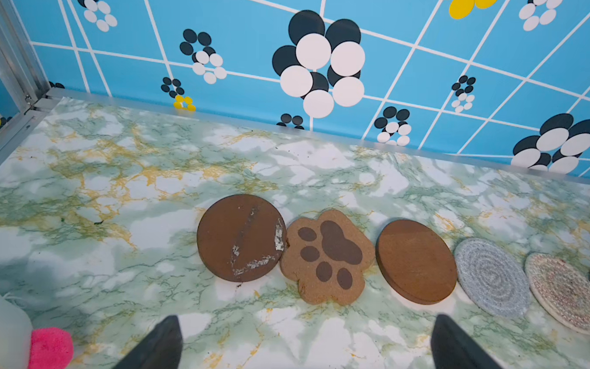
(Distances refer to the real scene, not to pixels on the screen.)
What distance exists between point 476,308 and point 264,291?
27.3 centimetres

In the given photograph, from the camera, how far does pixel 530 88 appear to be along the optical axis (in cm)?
49.3

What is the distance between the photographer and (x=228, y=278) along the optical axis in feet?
1.148

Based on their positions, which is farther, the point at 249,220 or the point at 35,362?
the point at 249,220

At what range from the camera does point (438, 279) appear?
0.388 m

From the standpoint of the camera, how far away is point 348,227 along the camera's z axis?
41.9 centimetres

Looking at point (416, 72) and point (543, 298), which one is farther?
point (416, 72)

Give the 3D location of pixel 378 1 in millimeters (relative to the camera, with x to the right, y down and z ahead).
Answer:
(118, -243, 398)

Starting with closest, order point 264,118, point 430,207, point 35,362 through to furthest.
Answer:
point 35,362 → point 430,207 → point 264,118

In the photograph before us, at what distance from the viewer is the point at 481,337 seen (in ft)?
1.190

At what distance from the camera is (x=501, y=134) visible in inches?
22.24

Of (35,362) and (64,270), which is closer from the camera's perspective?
(35,362)

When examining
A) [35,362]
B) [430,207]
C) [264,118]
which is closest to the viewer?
[35,362]

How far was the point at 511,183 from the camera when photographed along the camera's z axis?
0.547 m

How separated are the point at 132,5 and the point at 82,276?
0.344 metres

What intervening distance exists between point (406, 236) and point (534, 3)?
35.9 centimetres

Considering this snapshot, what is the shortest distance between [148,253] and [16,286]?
0.126m

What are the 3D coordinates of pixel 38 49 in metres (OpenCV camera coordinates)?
(-0.411, -0.203, 0.464)

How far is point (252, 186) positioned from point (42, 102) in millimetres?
386

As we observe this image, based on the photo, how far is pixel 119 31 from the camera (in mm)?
438

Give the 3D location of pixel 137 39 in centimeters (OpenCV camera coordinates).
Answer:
(-24.5, -21.2, 44.7)

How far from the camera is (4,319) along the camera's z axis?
242 millimetres

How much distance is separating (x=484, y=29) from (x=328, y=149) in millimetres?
291
